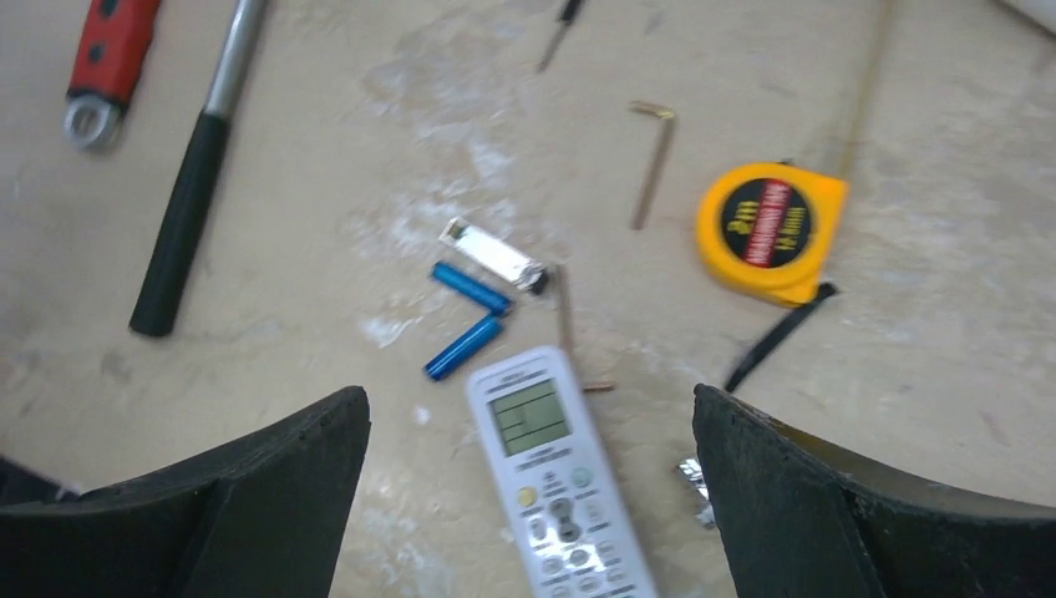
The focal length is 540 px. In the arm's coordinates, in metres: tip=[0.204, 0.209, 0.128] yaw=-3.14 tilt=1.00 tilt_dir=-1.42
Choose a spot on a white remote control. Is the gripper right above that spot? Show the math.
White remote control: pixel (559, 492)
Going straight down, the gripper lands at: (577, 402)
Gap right in the image: about -0.008 m
Gap up in the image: about -0.038 m
Image right, in the arm's axes = (cos(yaw), sin(yaw)) = (cos(-3.14), sin(-3.14)) = (-1.000, -0.002)
Image up, in the arm's axes = (-sin(yaw), cos(yaw)) = (0.002, -1.000)
Move = gap right * image right + gap up * image up = -0.008 * (-1.000, -0.002) + (-0.038) * (0.002, -1.000) = (0.008, 0.038) m
Goal = tip + move = (0.204, 0.209) + (0.008, 0.038) = (0.212, 0.247) m
Length of the move = sqrt(0.008^2 + 0.038^2) = 0.039 m
Lined up (within 0.02 m)? 0.039 >= 0.02, so no
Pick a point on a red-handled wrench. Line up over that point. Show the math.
Red-handled wrench: pixel (118, 24)
Going straight down, the gripper lands at: (577, 402)
Gap right in the image: about -0.264 m
Gap up in the image: about 0.214 m
Image right, in the arm's axes = (cos(yaw), sin(yaw)) = (cos(-3.14), sin(-3.14)) = (-1.000, -0.002)
Image up, in the arm's axes = (-sin(yaw), cos(yaw)) = (0.002, -1.000)
Move = gap right * image right + gap up * image up = -0.264 * (-1.000, -0.002) + 0.214 * (0.002, -1.000) = (0.264, -0.213) m
Goal = tip + move = (0.204, 0.209) + (0.264, -0.213) = (0.468, -0.004) m
Length of the move = sqrt(0.264^2 + (-0.213)^2) = 0.339 m
Already lined up (within 0.02 m)? 0.339 >= 0.02, so no
